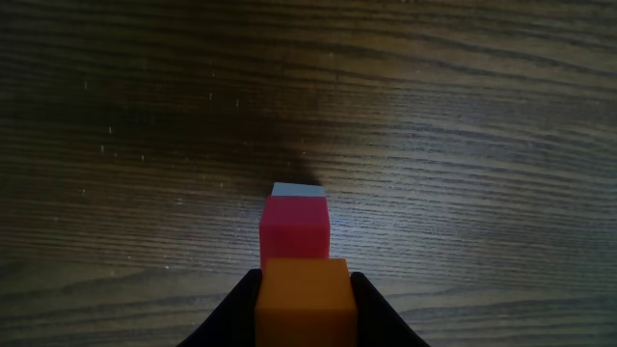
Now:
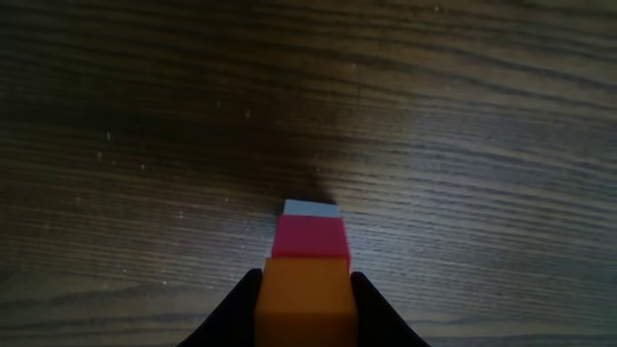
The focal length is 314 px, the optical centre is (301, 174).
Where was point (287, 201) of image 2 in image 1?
[275, 184]
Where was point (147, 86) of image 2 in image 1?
[144, 82]
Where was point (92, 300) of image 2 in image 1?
[99, 287]
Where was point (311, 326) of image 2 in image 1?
moved
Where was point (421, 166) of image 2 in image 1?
[399, 145]
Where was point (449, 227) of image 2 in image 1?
[429, 202]
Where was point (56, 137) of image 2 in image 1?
[62, 133]
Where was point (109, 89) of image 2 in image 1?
[109, 86]
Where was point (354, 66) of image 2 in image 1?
[331, 55]
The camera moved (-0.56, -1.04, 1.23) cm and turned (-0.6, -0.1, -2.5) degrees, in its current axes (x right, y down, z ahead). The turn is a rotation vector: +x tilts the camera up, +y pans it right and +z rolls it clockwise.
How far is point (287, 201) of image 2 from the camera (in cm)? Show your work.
Same point in image 1: (275, 184)
Lens distortion: small
Corrected for the turn = (275, 184) rotated by (0.6, 0.1, 2.5) degrees = (275, 180)
Disparity in y = 180 - 201 = -21 px
Pixels from centre = 180 - 174 = 6 px
Depth = (focal length * move down - pixels from centre * move ahead) / disparity = (314 * (-1.04) - 6 * 1.23) / (-21) = (-326.56 - 7.38) / (-21) = -333.94 / (-21) = 15.9 cm
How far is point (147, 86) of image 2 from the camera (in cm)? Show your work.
Same point in image 1: (144, 82)
Lens distortion: small
Corrected for the turn = (144, 82) rotated by (0.6, 0.1, 2.5) degrees = (148, 72)
Disparity in y = 72 - 86 = -14 px
Pixels from centre = 72 - 174 = -102 px
Depth = (focal length * move down - pixels from centre * move ahead) / disparity = (314 * (-1.04) - (-102) * 1.23) / (-14) = (-326.56 - (-125.46)) / (-14) = -201.1 / (-14) = 14.4 cm
